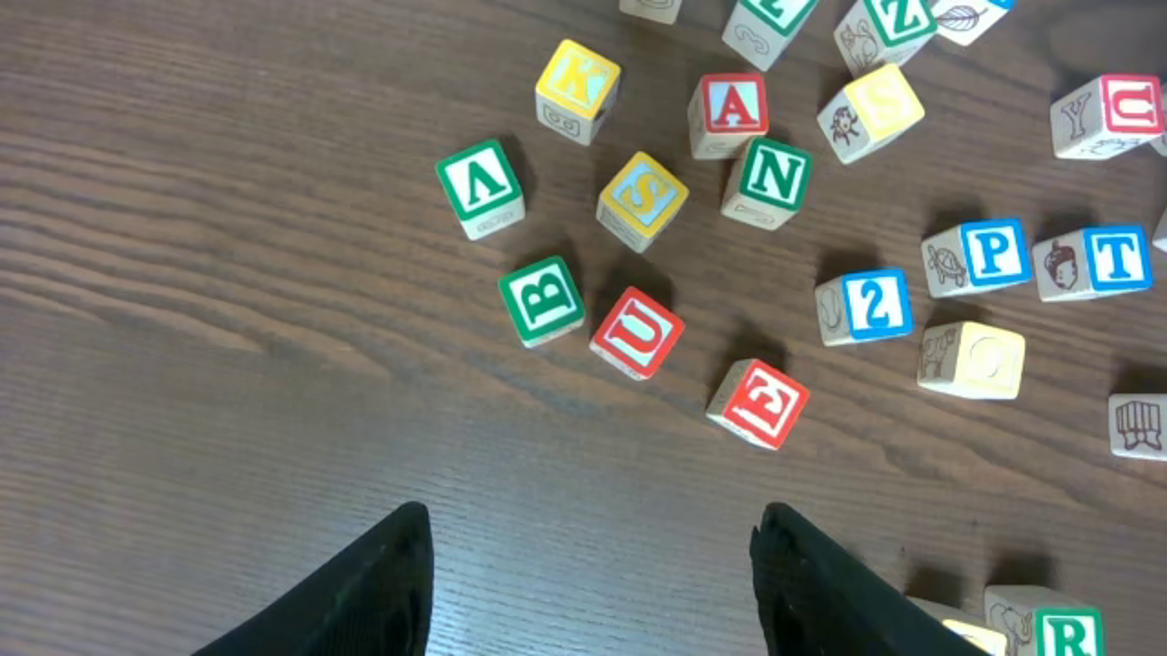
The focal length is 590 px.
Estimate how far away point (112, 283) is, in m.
0.275
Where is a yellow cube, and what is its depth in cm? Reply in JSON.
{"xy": [970, 354], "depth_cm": 26.2}
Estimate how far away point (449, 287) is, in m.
0.283
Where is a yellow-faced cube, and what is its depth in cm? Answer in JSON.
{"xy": [646, 194], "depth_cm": 26.3}
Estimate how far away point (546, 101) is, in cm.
27.0
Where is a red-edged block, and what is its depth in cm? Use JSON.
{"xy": [642, 328], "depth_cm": 25.6}
